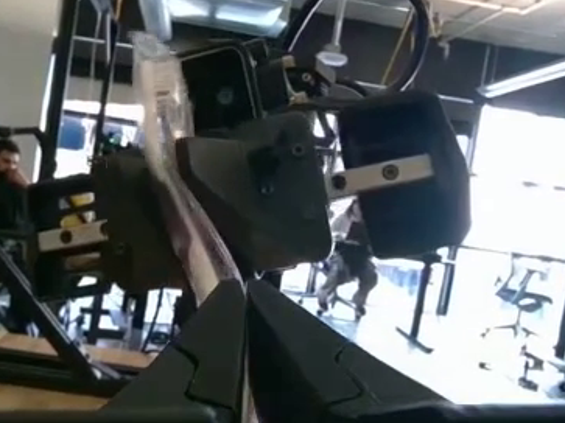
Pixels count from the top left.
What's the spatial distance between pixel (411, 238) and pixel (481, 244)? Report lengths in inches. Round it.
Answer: Roughly 188 inches
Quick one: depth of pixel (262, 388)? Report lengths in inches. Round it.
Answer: Roughly 3 inches
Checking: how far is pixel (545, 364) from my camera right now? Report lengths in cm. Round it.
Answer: Roughly 383 centimeters
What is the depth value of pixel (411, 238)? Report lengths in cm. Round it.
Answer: Roughly 21 centimeters
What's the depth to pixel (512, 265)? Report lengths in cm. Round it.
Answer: Roughly 460 centimeters
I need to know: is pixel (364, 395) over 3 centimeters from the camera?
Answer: Yes
